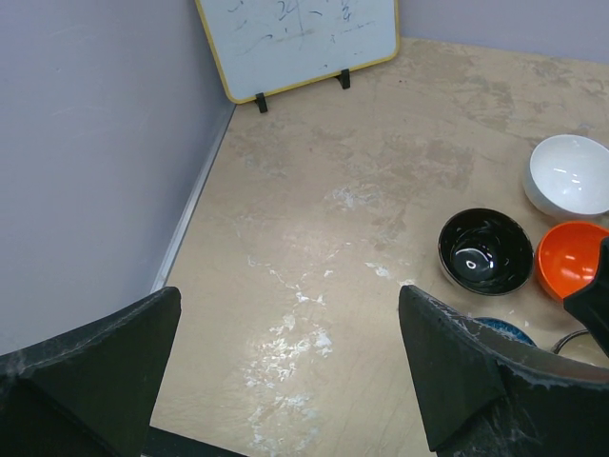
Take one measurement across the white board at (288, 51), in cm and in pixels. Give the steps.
Physical size ~ 30.0 cm
Opposite edges: (213, 51), (396, 51)
Size in pixels = 396 - 213 = 183 px
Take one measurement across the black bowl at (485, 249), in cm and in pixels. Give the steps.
Physical size ~ 11.1 cm
Opposite edges: (439, 251), (533, 251)
Size in pixels = 533 - 439 = 94 px
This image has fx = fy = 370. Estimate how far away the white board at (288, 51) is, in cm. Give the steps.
Distance from the camera = focal length * physical size / size in pixels = 370 * 30.0 / 183 = 60.7 cm
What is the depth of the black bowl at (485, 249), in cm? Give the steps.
Distance from the camera = focal length * physical size / size in pixels = 370 * 11.1 / 94 = 43.7 cm
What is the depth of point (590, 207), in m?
0.482
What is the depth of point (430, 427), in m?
0.111
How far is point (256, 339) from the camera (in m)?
0.478
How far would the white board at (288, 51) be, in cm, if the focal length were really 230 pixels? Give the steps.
Distance from the camera = focal length * physical size / size in pixels = 230 * 30.0 / 183 = 37.7 cm
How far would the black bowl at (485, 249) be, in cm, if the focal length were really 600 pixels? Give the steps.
Distance from the camera = focal length * physical size / size in pixels = 600 * 11.1 / 94 = 70.9 cm
